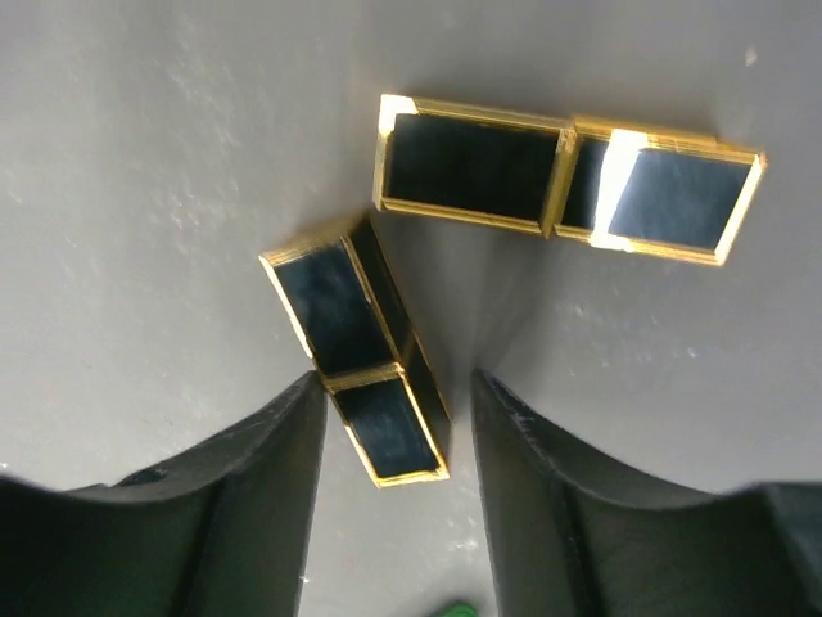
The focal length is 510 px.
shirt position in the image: Not in this picture.
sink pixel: No sink visible.
pixel of the tilted case: column 366, row 373
